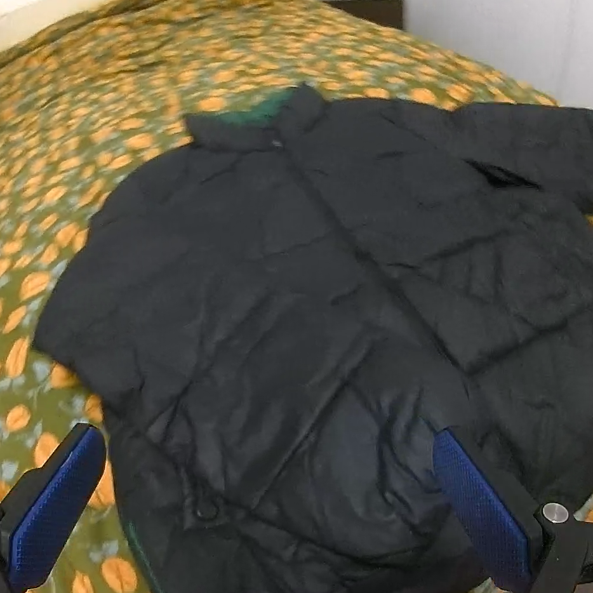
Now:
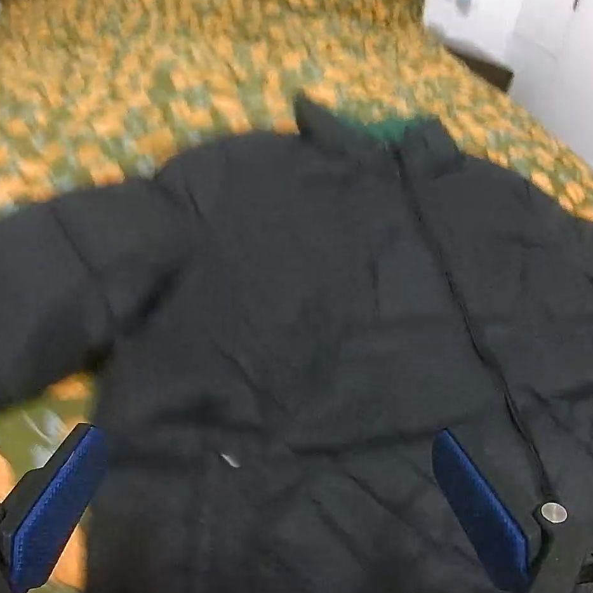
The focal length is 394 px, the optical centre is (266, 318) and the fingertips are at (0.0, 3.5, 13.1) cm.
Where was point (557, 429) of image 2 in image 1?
[431, 285]
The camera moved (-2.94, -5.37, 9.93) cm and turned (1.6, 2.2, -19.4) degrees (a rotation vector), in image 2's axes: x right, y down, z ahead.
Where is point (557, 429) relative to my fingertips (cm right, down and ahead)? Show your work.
Same point in image 1: (431, 285)
Lens distortion: too large to triangulate
Depth ≈ 21.2 cm
Right of the camera ≈ 20.4 cm
Down from the camera ≈ 7.8 cm
From the fingertips = (right, down, depth) - fingertips = (20.4, 7.8, 21.2) - (0.0, 3.5, 13.1) = (20.4, 4.3, 8.1) cm
Is that point where the fingertips would close? no
